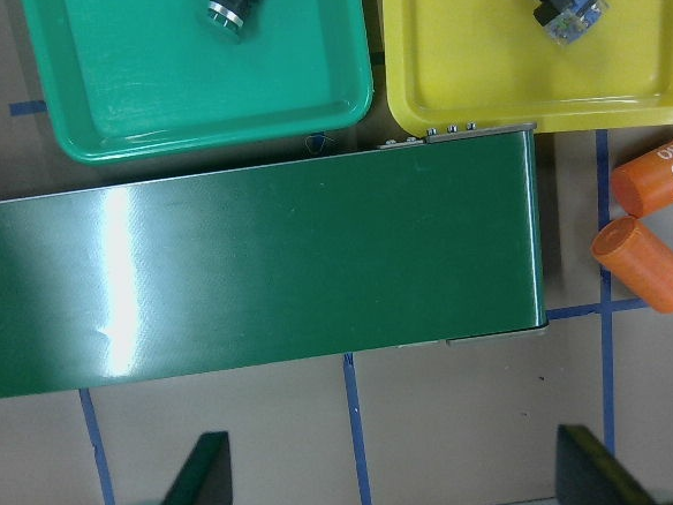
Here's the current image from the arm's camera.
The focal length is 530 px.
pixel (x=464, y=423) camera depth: 0.50 m
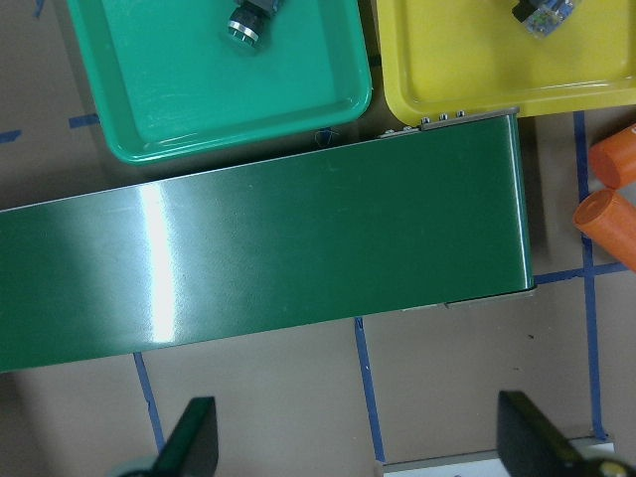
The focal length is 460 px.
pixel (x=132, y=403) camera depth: 0.52 m
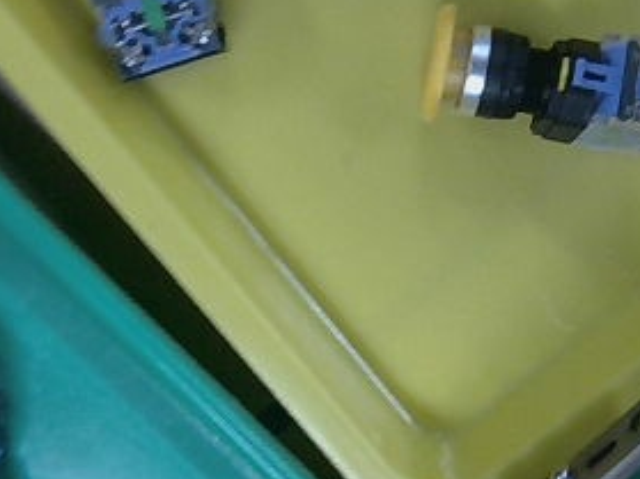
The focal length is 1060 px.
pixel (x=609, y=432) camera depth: 0.33 m
